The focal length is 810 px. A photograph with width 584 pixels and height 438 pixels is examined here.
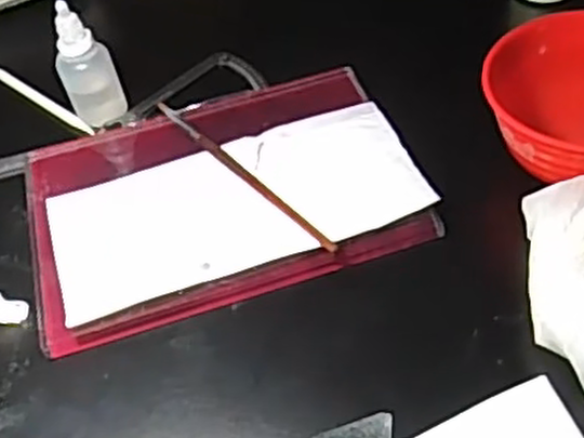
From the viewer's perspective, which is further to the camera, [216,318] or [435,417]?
[216,318]

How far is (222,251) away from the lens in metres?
0.403

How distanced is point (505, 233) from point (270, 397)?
0.144 metres

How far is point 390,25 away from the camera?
639mm

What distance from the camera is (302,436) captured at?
0.338 meters

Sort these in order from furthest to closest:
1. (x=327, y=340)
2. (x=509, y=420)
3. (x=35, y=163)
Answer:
(x=35, y=163)
(x=327, y=340)
(x=509, y=420)

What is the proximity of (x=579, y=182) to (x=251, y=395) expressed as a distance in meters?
0.179

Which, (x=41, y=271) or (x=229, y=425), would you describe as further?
(x=41, y=271)

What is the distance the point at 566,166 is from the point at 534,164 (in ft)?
0.050

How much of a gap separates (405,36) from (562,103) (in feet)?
0.794

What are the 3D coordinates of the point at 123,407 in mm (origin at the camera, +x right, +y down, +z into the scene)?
(-74, 84, 364)

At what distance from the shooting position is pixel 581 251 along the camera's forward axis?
1.123 ft

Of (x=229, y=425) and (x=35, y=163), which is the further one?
(x=35, y=163)

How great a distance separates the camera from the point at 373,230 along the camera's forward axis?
0.401m

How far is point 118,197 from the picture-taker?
44.1cm

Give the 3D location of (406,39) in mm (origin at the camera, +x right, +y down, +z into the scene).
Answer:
(90, -140, 637)

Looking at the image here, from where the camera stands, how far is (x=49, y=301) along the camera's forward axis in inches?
15.69

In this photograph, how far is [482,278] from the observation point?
15.00 inches

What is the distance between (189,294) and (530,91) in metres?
0.204

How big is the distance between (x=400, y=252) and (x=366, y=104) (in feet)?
0.347

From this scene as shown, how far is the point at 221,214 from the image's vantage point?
0.420 metres

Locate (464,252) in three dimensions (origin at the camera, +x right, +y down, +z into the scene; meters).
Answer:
(0.085, 0.017, 0.394)

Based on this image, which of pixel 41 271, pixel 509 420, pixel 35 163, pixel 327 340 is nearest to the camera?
pixel 509 420
